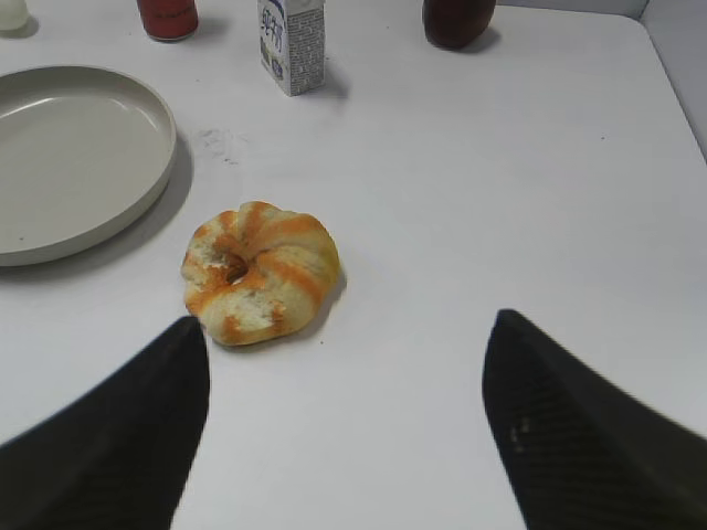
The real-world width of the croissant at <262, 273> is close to 10 centimeters.
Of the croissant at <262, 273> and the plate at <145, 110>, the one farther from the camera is the plate.
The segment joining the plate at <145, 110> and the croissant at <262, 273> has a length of 23 centimeters.
